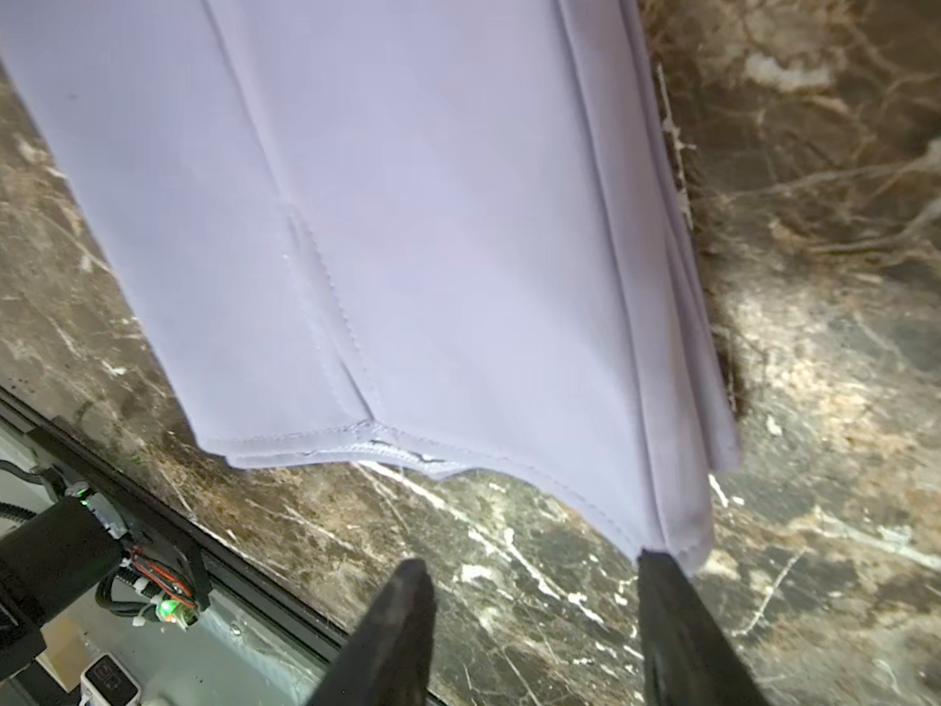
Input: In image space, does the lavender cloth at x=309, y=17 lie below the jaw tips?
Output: No.
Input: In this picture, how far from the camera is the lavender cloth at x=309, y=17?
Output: The lavender cloth sits about 5.1 inches away.
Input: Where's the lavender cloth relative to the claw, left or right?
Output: Left, judging by the image.
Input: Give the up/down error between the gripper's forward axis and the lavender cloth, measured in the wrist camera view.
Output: You need 3.3 inches up.
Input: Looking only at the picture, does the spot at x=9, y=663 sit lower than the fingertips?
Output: Yes.
